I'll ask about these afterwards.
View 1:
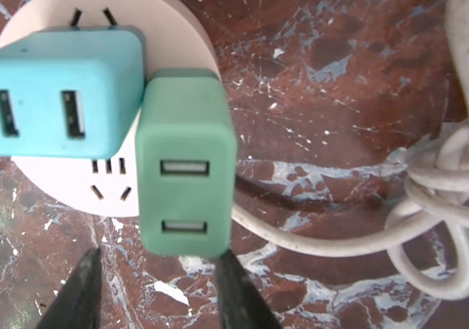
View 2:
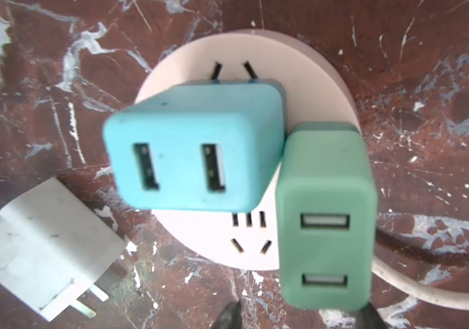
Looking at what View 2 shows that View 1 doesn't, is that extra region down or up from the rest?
Up.

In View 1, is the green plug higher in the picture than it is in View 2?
Yes.

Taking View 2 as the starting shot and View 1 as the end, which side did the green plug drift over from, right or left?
Right.

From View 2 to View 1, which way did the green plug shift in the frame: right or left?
Left.

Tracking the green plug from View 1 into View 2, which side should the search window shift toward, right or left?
Right.

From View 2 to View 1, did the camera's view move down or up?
Down.

